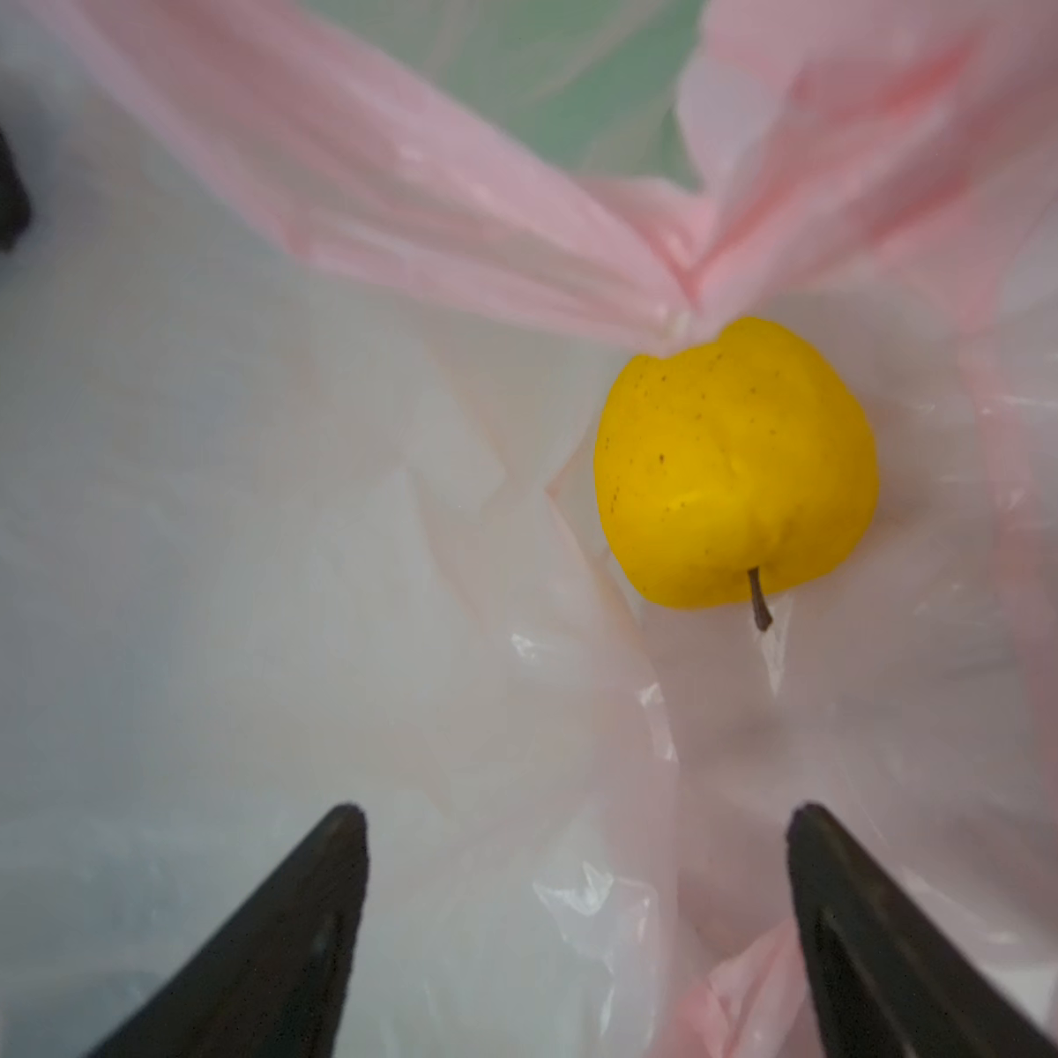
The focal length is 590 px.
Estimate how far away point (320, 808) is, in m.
0.232
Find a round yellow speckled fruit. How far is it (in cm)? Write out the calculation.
Location: (735, 472)
Opposite edges: (617, 560), (838, 376)
Size in pixels = sqrt((838 - 617)^2 + (560 - 376)^2) = 288 px
True size ≈ 6.9 cm
Depth = focal length * true size / size in pixels = 590 * 6.9 / 288 = 14.1 cm
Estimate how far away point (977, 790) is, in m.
0.143
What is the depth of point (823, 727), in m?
0.166
